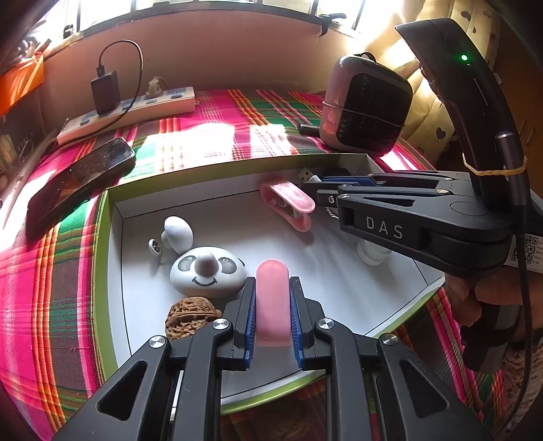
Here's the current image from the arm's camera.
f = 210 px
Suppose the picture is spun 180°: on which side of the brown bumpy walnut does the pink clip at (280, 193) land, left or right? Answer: Left.
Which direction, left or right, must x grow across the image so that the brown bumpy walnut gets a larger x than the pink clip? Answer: Left.
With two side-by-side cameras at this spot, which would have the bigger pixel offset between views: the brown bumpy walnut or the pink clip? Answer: The brown bumpy walnut.
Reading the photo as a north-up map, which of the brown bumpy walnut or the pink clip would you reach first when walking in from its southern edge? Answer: The brown bumpy walnut.
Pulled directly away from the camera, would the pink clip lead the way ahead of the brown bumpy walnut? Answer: Yes.
